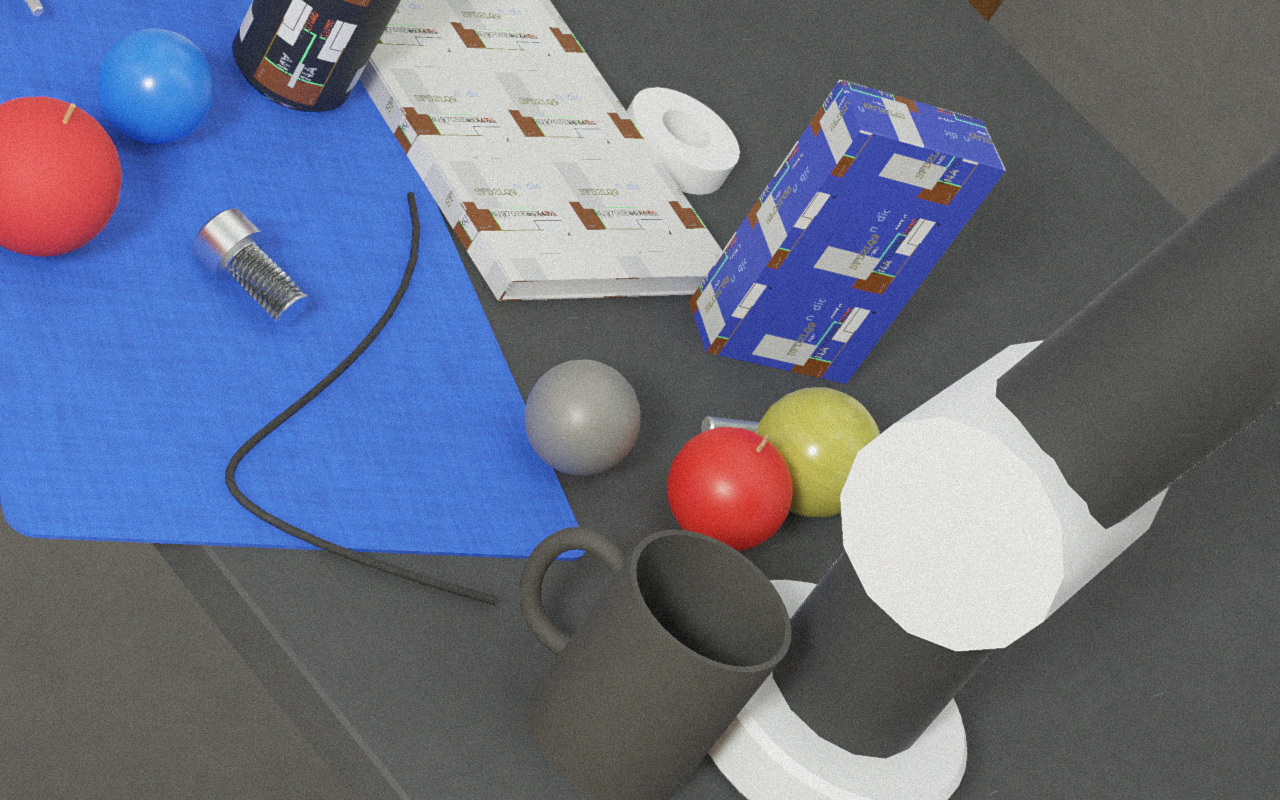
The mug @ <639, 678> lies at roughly 1.17 m from the camera.
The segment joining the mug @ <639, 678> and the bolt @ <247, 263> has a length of 0.30 m.
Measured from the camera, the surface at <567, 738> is 1.20 m away.
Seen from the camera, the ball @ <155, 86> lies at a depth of 1.34 m.
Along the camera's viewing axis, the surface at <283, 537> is 1.23 m out.
